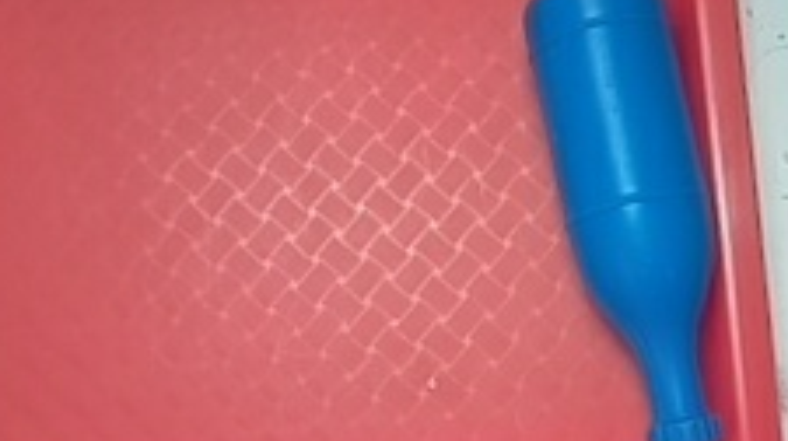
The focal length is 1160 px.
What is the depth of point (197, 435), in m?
0.287
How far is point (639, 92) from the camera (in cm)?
26.4
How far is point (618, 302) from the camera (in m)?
0.268
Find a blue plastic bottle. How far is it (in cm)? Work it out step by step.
Pixel: (621, 197)
Endpoints: (569, 229), (710, 199)
Apparent span = √((710 - 569)² + (229 - 199)²) = 144 px
Physical span ≈ 3.3 cm
Distance = focal length × physical span / apparent span = 1160 × 3.3 / 144 = 26.6 cm
